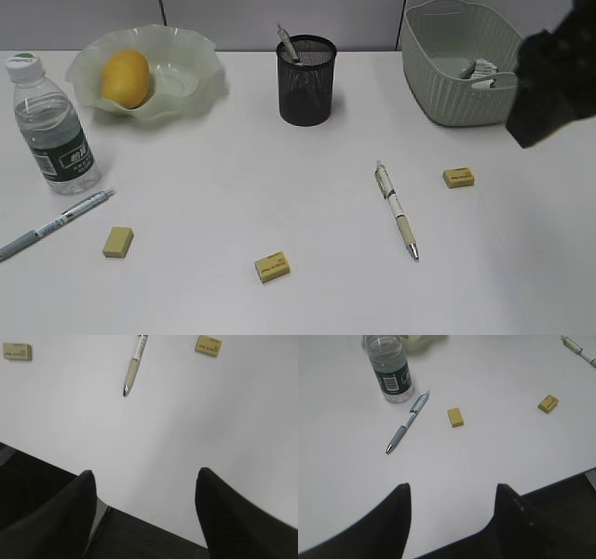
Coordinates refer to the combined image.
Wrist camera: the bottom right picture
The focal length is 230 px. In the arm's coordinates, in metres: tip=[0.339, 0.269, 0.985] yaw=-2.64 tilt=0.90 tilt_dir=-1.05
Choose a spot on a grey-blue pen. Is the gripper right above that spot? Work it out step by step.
Grey-blue pen: pixel (409, 423)
Spot straight below the gripper: (450, 546)
Error right in the image ≈ -0.075 m
Error up in the image ≈ 0.196 m
Image right, in the arm's axes = (cos(yaw), sin(yaw)) = (cos(-2.64), sin(-2.64)) = (-0.877, -0.481)
Image up, in the arm's axes = (-sin(yaw), cos(yaw)) = (0.481, -0.877)
Move = error right * image right + error up * image up = -0.075 * (-0.877, -0.481) + 0.196 * (0.481, -0.877) = (0.160, -0.136) m
Target = tip + move = (0.339, 0.269) + (0.160, -0.136) = (0.499, 0.133) m
Length of the move = sqrt(0.160^2 + (-0.136)^2) = 0.210 m
Lined up (within 0.02 m)? 0.210 >= 0.02, so no
